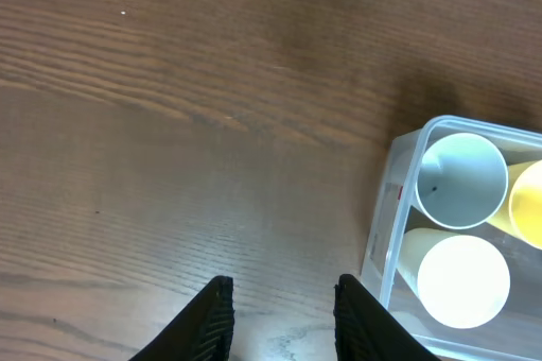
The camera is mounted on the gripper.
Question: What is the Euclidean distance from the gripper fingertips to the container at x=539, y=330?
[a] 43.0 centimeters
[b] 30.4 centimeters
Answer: [a] 43.0 centimeters

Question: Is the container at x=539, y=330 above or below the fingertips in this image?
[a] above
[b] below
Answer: [b] below

